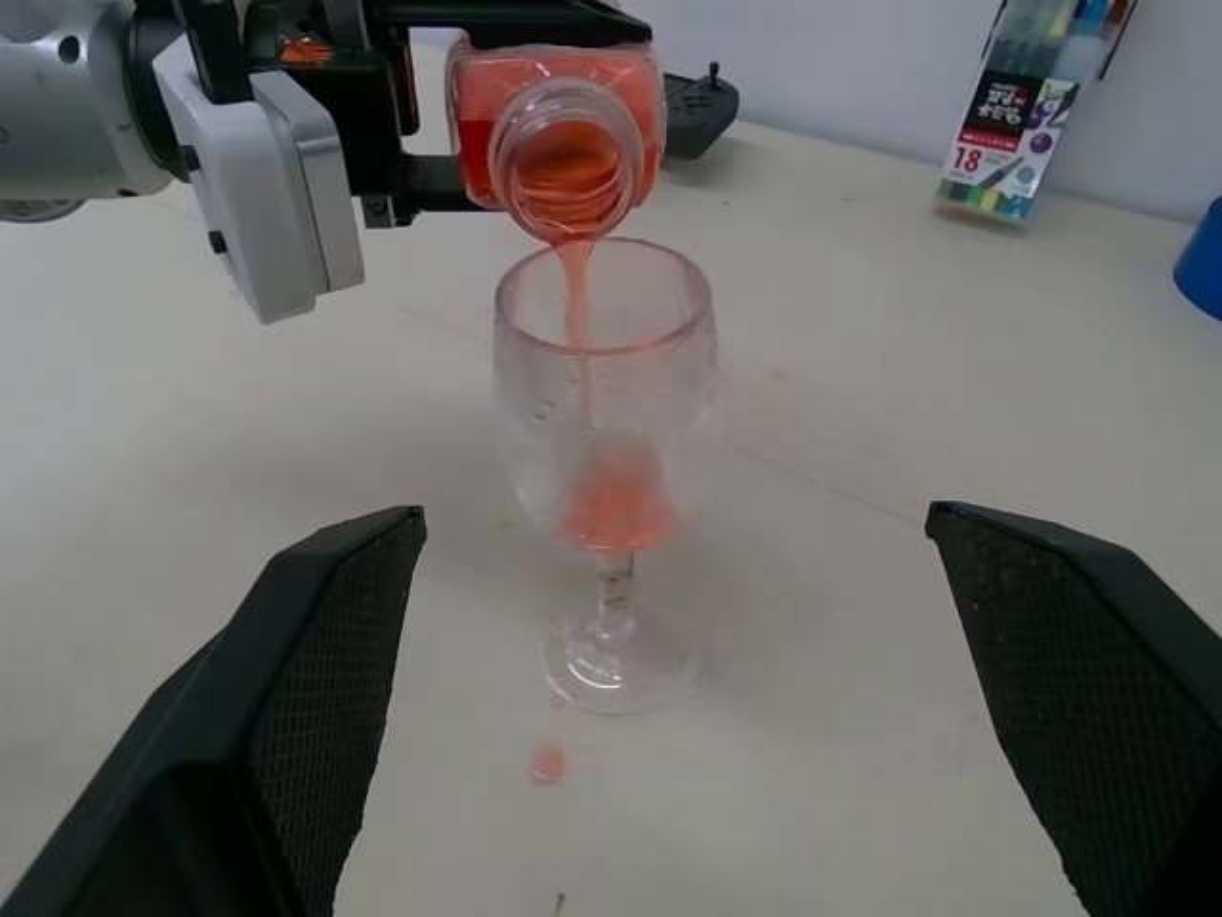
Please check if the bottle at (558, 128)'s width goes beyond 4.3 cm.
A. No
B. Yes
B
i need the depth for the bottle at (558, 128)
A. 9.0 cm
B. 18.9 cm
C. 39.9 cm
B
